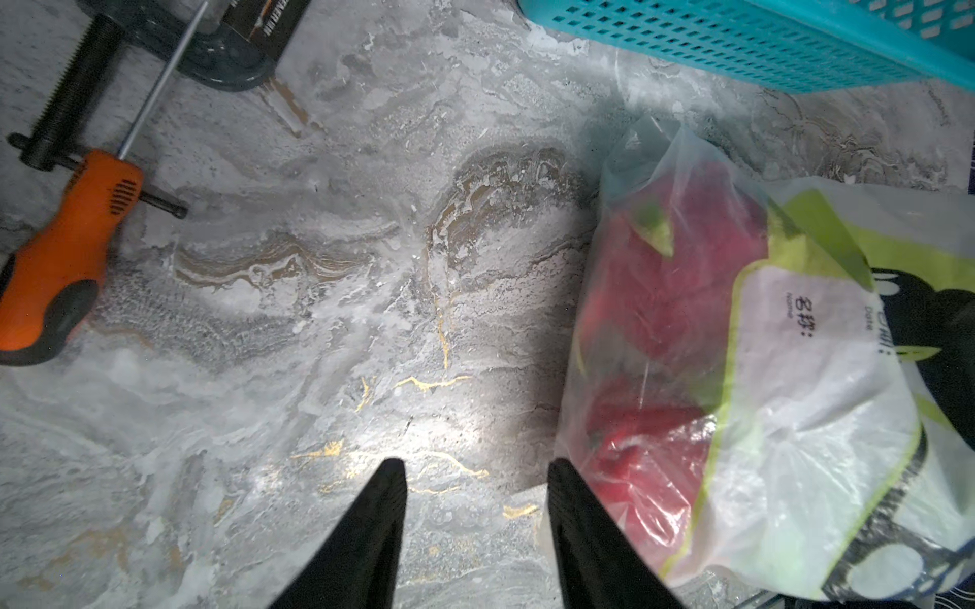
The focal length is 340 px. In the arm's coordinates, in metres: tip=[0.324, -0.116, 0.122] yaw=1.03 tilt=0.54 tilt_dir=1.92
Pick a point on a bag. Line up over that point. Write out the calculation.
Bag: at (767, 424)
Going straight down, the gripper lands at: (412, 369)
Error right in the image ≈ 0.119 m
Error up in the image ≈ -0.001 m
Image right, in the arm's axes = (cos(yaw), sin(yaw)) = (cos(1.03), sin(1.03)) = (0.515, 0.857)
Image up, in the arm's axes = (-sin(yaw), cos(yaw)) = (-0.857, 0.515)
Move = error right × image right + error up × image up = 0.119 × (0.515, 0.857) + (-0.001) × (-0.857, 0.515) = (0.062, 0.101) m
Goal = tip + move = (0.324, -0.116) + (0.062, 0.101) = (0.386, -0.015) m
Distance to move = √(0.062² + 0.101²) = 0.119 m
Lined up already (within 0.02 m)? 0.119 ≥ 0.02, so no
